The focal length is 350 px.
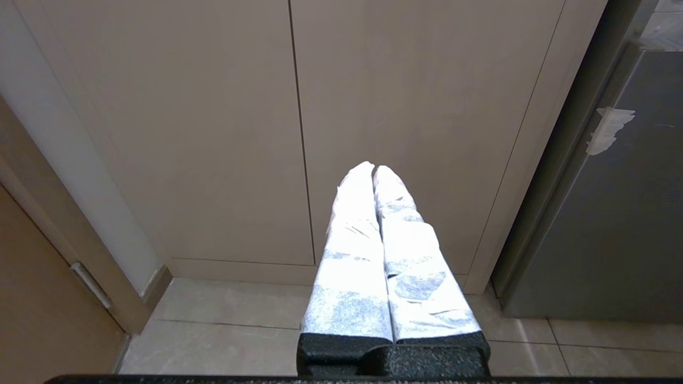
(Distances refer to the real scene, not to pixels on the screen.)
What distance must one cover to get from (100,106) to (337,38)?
1.703ft

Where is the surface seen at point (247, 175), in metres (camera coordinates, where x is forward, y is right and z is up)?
(0.843, -0.212, 0.037)

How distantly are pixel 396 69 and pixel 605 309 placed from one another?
2.919 feet

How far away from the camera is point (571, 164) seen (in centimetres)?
69.1

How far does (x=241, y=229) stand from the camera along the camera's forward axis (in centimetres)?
96.8

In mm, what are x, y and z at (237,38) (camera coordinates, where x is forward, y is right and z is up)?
(642, -179, 275)

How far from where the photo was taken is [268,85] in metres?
0.696

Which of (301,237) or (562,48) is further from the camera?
(301,237)

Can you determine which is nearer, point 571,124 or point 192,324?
point 571,124

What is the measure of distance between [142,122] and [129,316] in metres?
0.534

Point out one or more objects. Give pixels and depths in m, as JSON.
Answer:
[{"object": "cabinet doors", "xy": [373, 107], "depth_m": 0.709}]

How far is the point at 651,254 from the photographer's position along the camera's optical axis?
2.616 ft

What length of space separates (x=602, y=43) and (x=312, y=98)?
528 mm

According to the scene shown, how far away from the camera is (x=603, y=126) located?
23.93 inches

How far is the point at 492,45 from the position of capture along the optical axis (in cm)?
61.9

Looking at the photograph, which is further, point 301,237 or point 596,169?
point 301,237

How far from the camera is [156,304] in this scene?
3.490ft

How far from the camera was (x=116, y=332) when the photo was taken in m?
0.920
